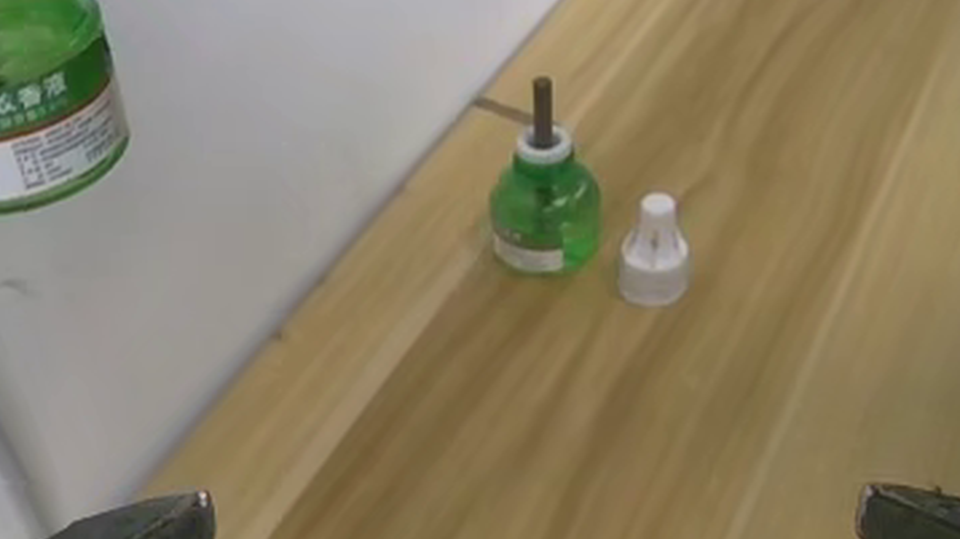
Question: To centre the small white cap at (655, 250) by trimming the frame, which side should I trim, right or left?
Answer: Left

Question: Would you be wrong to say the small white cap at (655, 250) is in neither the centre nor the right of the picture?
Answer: Yes

